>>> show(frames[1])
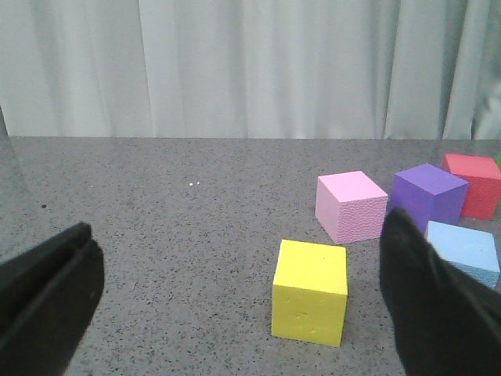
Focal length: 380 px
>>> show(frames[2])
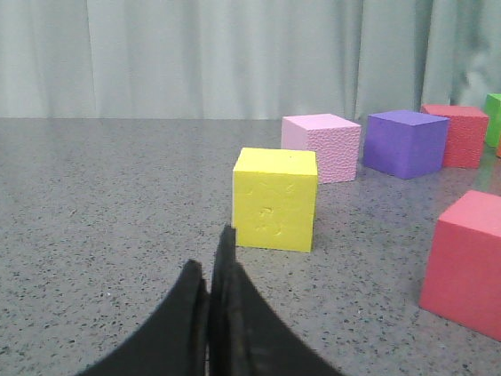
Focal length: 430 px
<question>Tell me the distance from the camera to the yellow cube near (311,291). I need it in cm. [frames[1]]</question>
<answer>31.2</answer>
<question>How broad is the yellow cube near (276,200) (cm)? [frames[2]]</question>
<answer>6.0</answer>
